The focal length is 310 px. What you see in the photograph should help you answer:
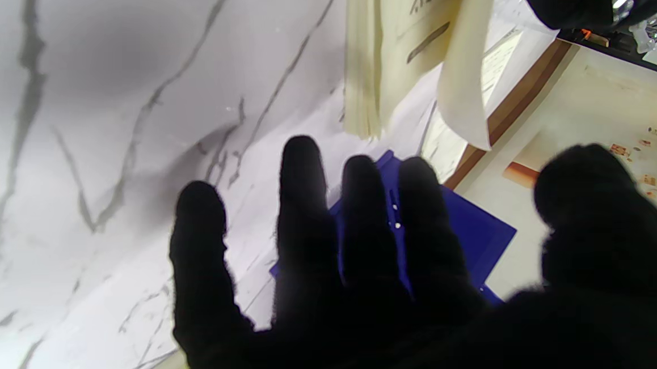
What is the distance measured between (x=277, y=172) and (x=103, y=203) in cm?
9.6

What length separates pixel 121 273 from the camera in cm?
13.0

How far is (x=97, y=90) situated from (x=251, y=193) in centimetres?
9.9

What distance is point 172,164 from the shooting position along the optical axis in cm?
12.1

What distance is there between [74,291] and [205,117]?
0.081 metres

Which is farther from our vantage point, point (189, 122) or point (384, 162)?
point (384, 162)

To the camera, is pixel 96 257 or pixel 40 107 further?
pixel 96 257

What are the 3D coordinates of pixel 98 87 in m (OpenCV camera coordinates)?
(-0.064, -0.027, 0.086)

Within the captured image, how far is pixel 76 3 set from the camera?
72mm

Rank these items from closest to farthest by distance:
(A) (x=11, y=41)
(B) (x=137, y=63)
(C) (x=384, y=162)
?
(A) (x=11, y=41) < (B) (x=137, y=63) < (C) (x=384, y=162)

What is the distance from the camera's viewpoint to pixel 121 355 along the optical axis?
160 millimetres

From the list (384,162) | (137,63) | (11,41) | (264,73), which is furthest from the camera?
(384,162)

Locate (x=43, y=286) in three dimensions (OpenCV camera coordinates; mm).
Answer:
(-96, 35, 103)

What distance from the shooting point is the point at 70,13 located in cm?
7.2

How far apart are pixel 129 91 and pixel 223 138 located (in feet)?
0.151

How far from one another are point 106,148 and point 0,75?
0.032 metres

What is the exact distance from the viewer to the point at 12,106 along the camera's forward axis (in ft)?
0.239

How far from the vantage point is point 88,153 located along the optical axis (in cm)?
9.3

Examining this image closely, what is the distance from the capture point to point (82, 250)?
10.9cm

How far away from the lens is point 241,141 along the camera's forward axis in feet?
0.485

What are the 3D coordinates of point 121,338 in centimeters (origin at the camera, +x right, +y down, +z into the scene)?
(-10.2, 7.6, 15.2)

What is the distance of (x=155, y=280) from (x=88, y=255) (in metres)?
0.044

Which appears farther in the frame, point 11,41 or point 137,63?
point 137,63
